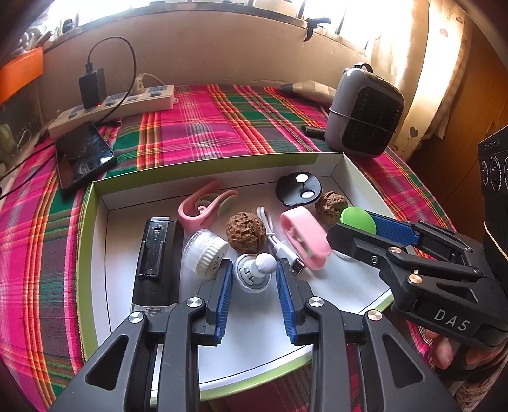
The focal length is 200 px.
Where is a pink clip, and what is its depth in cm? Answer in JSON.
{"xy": [302, 229], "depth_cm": 13.5}
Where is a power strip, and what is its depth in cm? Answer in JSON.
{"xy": [159, 98], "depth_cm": 24.0}
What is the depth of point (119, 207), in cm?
13.6
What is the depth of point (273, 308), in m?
0.118
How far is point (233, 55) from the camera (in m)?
0.348
